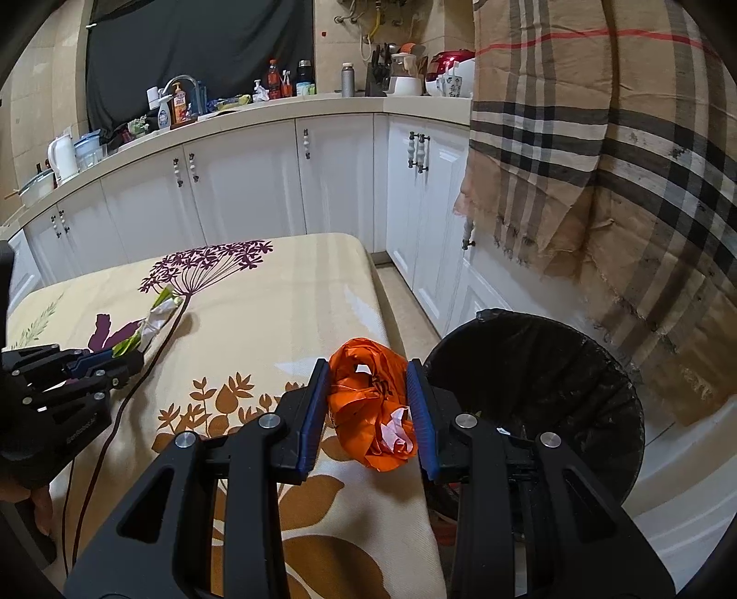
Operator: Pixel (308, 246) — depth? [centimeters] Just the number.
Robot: 29.9
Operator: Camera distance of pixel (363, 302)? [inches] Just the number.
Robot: 8.9
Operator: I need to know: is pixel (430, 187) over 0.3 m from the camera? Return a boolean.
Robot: true
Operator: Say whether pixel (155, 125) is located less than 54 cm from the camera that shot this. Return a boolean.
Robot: false
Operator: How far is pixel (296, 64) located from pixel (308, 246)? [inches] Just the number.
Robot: 59.2
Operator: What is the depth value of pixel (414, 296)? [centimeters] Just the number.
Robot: 117.6
